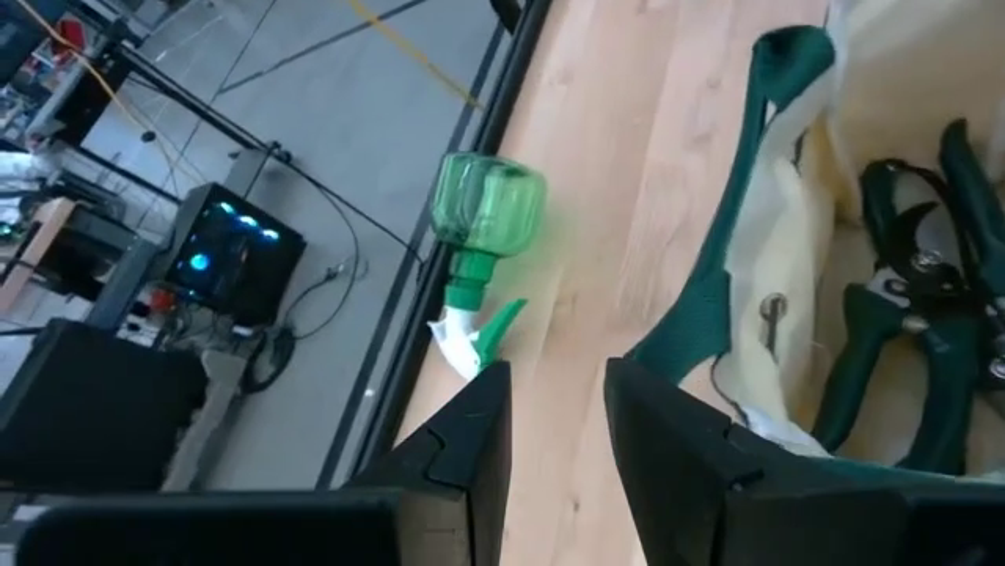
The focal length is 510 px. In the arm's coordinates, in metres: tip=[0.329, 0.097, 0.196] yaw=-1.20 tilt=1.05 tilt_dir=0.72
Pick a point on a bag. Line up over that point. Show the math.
Bag: pixel (864, 85)
Going straight down, the gripper lands at: (741, 524)
Gap right in the image: about 0.107 m
Gap up in the image: about 0.142 m
Image right, in the arm's axes = (cos(yaw), sin(yaw)) = (cos(-1.20), sin(-1.20)) = (0.362, -0.932)
Image up, in the arm's axes = (-sin(yaw), cos(yaw)) = (0.932, 0.362)
Move = gap right * image right + gap up * image up = 0.107 * (0.362, -0.932) + 0.142 * (0.932, 0.362) = (0.171, -0.048) m
Target = tip + move = (0.329, 0.097) + (0.171, -0.048) = (0.500, 0.049) m
Length of the move = sqrt(0.171^2 + (-0.048)^2) = 0.178 m
Lined up to begin with (within 0.02 m)? 0.178 >= 0.02, so no
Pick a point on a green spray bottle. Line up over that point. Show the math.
Green spray bottle: pixel (490, 191)
Going straight down, the gripper lands at: (741, 524)
Gap right in the image: about -0.105 m
Gap up in the image: about 0.226 m
Image right, in the arm's axes = (cos(yaw), sin(yaw)) = (cos(-1.20), sin(-1.20)) = (0.362, -0.932)
Image up, in the arm's axes = (-sin(yaw), cos(yaw)) = (0.932, 0.362)
Move = gap right * image right + gap up * image up = -0.105 * (0.362, -0.932) + 0.226 * (0.932, 0.362) = (0.173, 0.180) m
Target = tip + move = (0.329, 0.097) + (0.173, 0.180) = (0.502, 0.277) m
Length of the move = sqrt(0.173^2 + 0.180^2) = 0.250 m
Lined up to begin with (within 0.02 m)? 0.250 >= 0.02, so no
